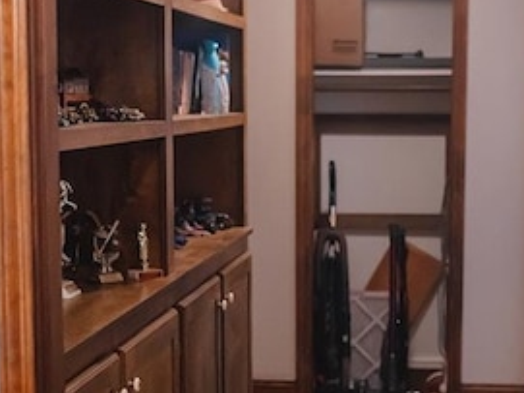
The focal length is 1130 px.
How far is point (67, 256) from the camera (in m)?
2.902
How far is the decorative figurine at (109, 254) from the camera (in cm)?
292.0
